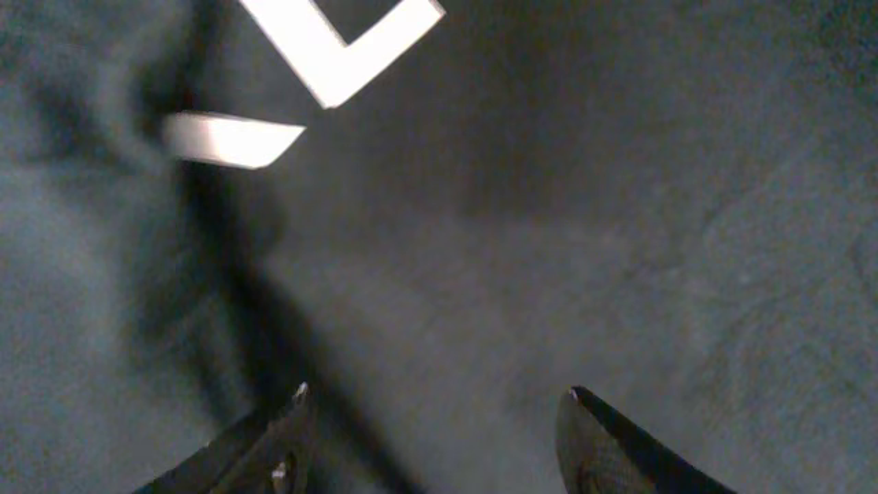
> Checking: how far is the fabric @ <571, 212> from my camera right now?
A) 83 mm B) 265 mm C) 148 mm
C
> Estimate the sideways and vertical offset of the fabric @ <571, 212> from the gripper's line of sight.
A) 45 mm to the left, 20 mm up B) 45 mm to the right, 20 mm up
B
